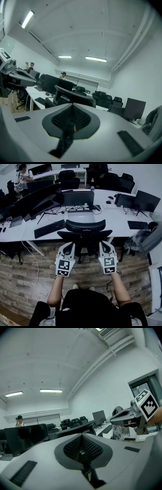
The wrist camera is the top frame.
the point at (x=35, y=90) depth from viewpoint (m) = 0.88
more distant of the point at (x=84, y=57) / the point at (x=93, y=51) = point at (x=84, y=57)
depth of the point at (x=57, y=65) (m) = 4.55
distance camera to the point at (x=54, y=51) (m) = 3.47
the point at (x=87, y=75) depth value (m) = 3.74
